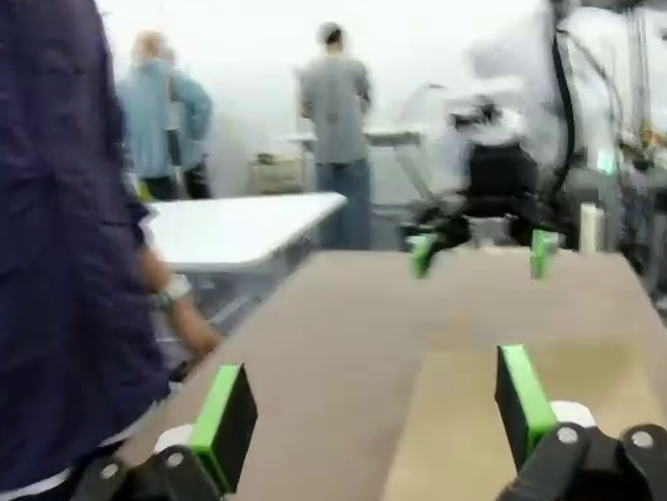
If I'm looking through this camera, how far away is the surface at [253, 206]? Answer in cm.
144.7 cm
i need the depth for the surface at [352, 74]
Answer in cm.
253.2 cm
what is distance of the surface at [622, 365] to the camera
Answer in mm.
356 mm
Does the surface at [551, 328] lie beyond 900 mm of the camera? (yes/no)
no
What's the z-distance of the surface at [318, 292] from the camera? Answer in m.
0.775 m
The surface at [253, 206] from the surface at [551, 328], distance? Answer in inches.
41.2 in
